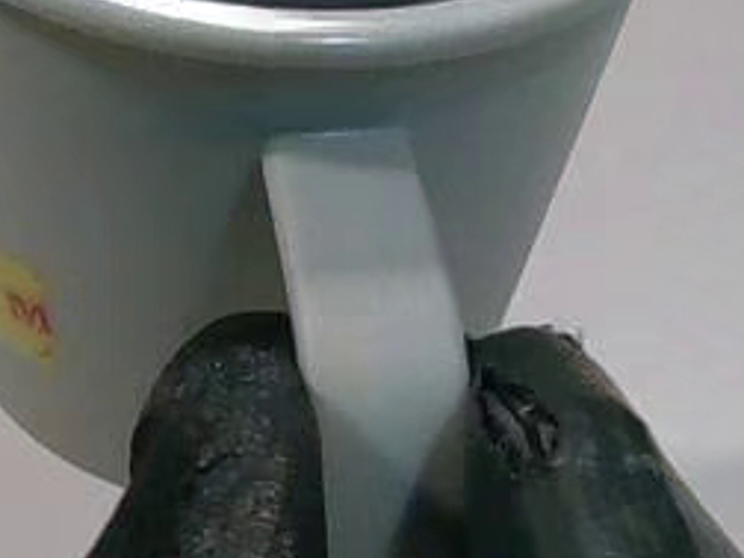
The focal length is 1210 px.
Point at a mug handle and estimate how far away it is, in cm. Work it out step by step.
Location: (364, 267)
Edge pixels: (313, 398), (468, 375)
Size in the image = √((468 - 313)² + (398 - 375)²) = 157 px
Physical size ≈ 1.1 cm
Distance = focal length × physical size / size in the image = 1210 × 1.1 / 157 = 8.5 cm
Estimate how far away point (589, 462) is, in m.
0.071
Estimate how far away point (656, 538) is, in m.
0.066
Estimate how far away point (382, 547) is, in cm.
8.6
